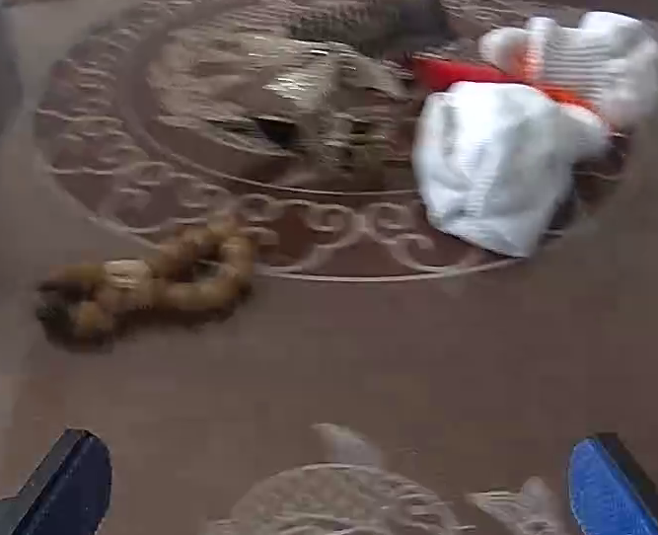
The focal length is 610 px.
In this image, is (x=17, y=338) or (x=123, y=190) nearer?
(x=17, y=338)

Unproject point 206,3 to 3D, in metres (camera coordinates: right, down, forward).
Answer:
(-0.090, -0.193, 0.410)

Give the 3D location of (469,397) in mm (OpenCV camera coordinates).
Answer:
(49, 46, 208)

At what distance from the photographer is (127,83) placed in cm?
33.3

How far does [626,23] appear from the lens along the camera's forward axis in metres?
0.29

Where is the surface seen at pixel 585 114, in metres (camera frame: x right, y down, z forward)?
(0.124, -0.074, 0.269)

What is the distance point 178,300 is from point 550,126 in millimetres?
167

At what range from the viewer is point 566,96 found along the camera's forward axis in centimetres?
28.6

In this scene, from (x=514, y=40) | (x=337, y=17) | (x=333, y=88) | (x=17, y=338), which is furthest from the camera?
(x=337, y=17)

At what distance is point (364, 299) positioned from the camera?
23.5 centimetres

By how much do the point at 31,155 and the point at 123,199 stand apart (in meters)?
0.07

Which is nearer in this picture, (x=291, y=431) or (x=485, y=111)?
(x=291, y=431)

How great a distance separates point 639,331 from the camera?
230 millimetres

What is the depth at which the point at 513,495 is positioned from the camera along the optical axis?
0.18 metres

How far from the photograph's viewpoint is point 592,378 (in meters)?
0.21

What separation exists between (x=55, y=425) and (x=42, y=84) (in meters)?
0.23

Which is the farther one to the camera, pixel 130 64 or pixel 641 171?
pixel 130 64

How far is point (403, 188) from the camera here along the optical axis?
27.9 cm

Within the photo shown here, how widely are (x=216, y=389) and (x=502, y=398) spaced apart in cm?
10.1

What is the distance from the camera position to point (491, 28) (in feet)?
1.33

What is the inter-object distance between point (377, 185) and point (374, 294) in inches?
2.54

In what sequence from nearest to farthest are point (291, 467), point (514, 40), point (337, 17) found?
point (291, 467)
point (514, 40)
point (337, 17)

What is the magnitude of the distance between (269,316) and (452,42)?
0.25 metres
